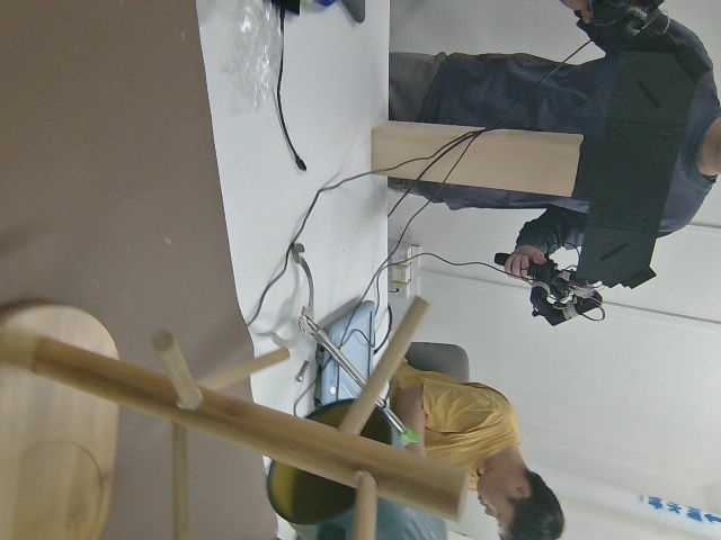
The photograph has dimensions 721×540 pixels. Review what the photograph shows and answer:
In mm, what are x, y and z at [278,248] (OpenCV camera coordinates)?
(-115, -35, 736)

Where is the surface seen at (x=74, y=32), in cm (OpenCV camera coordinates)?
(-18.7, -15.8, 34.1)

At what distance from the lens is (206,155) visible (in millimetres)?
462

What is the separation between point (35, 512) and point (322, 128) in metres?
0.634

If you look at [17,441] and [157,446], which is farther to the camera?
[157,446]

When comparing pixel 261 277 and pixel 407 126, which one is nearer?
pixel 261 277

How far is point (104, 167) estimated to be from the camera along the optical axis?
0.366m

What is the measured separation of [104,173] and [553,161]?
2.558 ft

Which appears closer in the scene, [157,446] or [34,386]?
[34,386]

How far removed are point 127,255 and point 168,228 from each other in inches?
1.84

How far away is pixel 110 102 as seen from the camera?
14.54 inches

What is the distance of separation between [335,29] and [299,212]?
11.60 inches

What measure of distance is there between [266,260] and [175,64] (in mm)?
317

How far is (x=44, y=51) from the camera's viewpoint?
12.70 inches

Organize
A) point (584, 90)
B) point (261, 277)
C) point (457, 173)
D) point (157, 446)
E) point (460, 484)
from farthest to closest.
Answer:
point (584, 90)
point (457, 173)
point (261, 277)
point (157, 446)
point (460, 484)

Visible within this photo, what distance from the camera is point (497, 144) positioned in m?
0.960

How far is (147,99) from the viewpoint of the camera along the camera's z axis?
0.399 metres

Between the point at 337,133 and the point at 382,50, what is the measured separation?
0.274 meters

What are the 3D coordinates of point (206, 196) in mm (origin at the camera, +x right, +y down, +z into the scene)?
(-136, -68, 464)

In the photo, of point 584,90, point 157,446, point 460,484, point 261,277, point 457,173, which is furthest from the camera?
point 584,90

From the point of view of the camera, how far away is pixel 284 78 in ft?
2.280

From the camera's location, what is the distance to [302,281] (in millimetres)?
812

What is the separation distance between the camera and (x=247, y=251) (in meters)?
0.659
